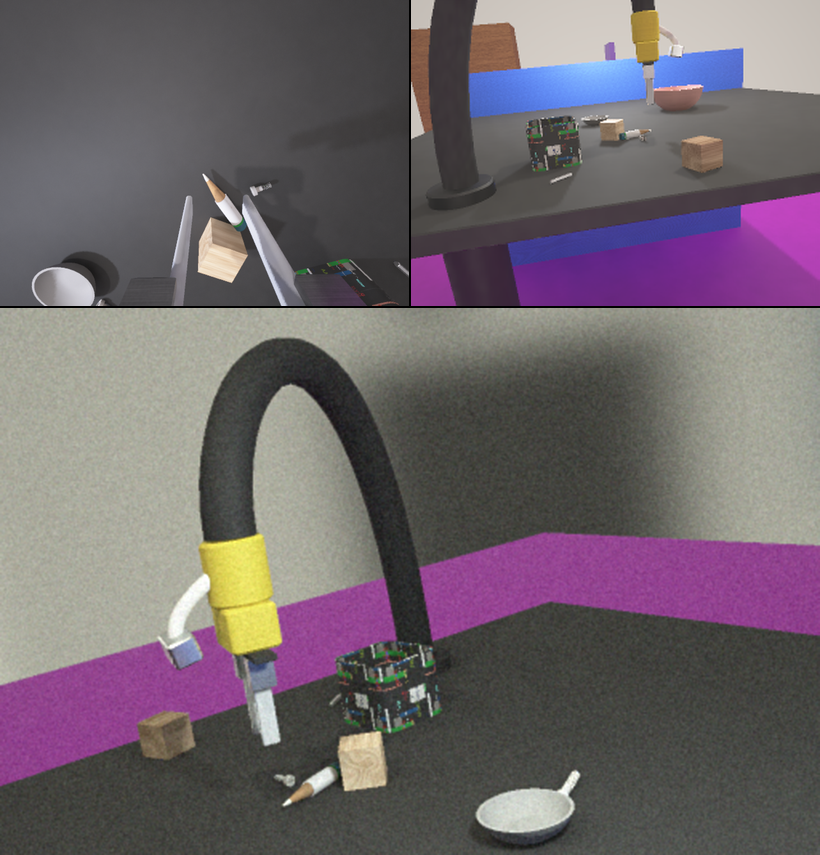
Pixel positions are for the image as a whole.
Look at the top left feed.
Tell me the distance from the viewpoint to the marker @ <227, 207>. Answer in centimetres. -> 16.9 centimetres
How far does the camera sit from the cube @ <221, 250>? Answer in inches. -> 6.0 inches
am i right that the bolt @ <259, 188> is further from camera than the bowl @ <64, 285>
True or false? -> false
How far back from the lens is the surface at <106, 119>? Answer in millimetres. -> 162 millimetres
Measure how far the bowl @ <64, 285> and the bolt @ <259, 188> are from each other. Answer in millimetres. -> 313 millimetres
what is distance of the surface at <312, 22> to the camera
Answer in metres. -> 0.142 metres
